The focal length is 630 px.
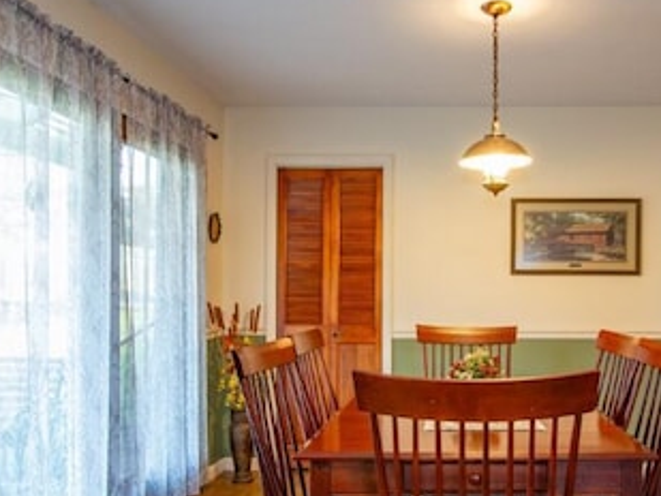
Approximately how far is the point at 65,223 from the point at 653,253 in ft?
11.7

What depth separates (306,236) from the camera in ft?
15.2

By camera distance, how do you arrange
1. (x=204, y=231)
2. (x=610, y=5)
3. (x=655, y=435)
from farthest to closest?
1. (x=204, y=231)
2. (x=610, y=5)
3. (x=655, y=435)

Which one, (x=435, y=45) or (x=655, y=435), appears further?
(x=435, y=45)

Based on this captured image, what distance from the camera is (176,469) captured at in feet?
12.2

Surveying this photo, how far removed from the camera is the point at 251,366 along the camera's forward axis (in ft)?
6.51

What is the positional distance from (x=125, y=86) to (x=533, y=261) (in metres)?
2.70

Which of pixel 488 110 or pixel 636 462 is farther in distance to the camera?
pixel 488 110

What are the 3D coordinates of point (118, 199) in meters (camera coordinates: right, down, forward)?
(-0.96, -0.22, 3.24)

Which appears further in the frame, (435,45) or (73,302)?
(435,45)

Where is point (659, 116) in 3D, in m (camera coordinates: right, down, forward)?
(2.32, -0.93, 4.18)

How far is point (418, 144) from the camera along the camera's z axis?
4509mm

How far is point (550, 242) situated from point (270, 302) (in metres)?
2.03

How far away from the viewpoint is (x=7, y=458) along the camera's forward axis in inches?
97.1

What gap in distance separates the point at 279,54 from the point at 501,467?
9.04 ft

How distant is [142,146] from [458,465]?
102 inches

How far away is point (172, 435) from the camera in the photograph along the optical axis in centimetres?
368

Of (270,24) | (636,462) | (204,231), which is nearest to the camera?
(636,462)

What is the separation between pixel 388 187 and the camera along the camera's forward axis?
14.8 ft

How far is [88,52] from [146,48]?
69 cm

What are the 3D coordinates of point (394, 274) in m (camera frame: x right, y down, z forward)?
(0.47, 0.19, 4.48)

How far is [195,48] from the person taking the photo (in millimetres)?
3711

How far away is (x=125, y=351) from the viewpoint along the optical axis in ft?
10.9
